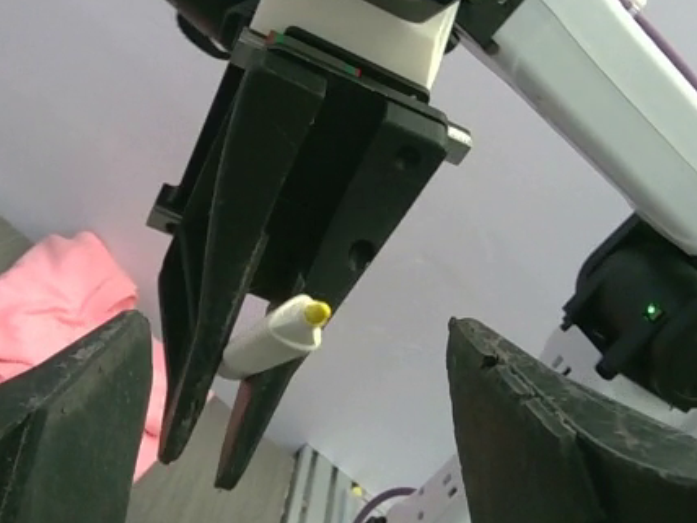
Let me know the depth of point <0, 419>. 0.086 m
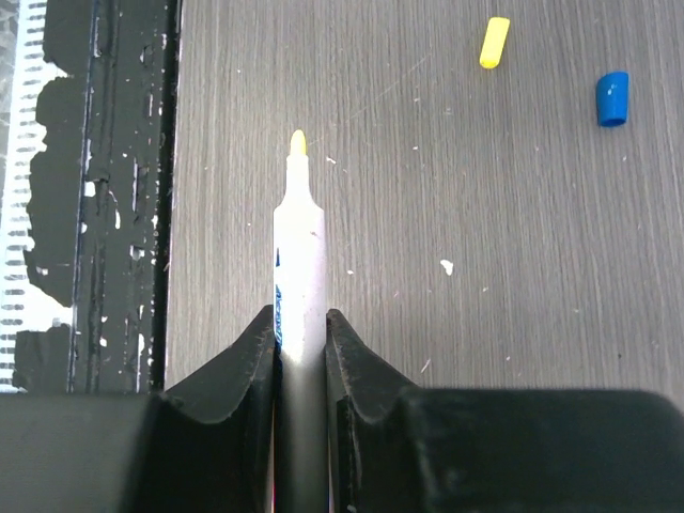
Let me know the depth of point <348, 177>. 0.319 m
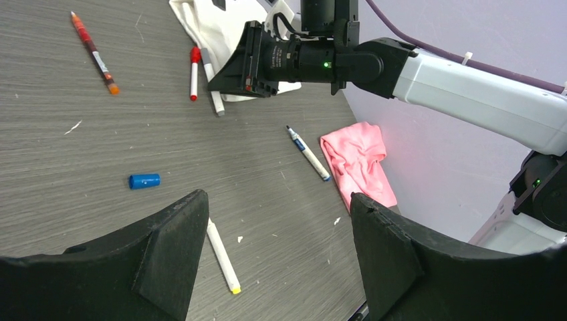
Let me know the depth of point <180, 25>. 0.498 m
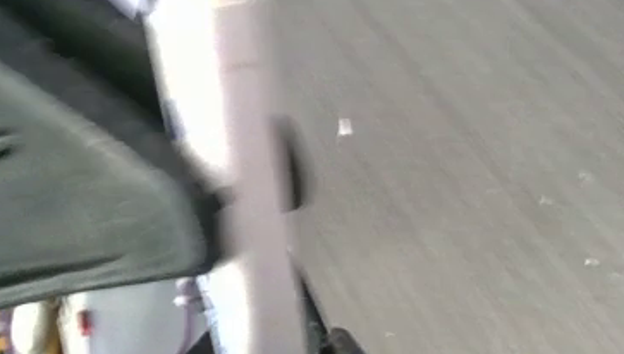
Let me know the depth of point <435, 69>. 0.388 m
